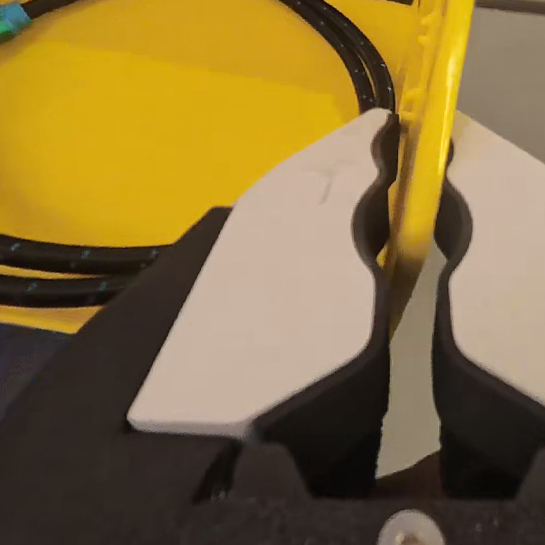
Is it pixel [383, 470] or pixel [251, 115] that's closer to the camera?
Pixel [251, 115]
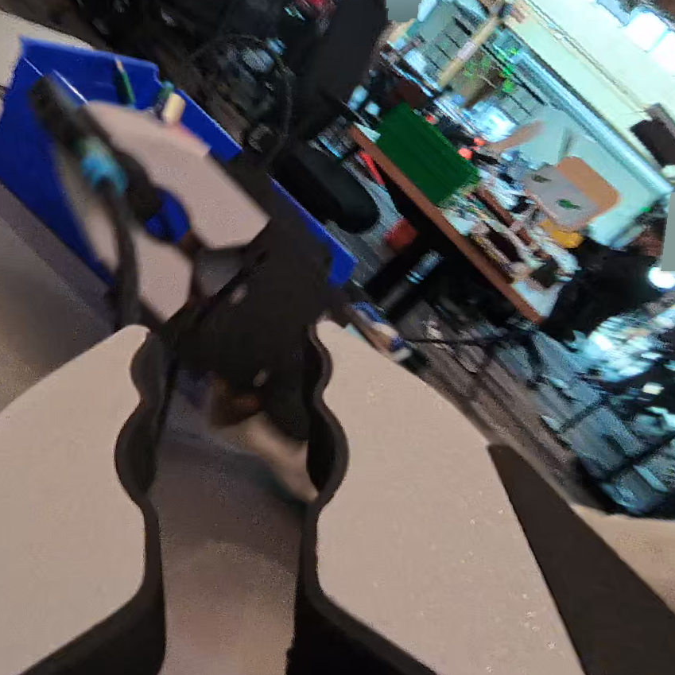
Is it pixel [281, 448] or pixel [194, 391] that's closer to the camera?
Pixel [281, 448]
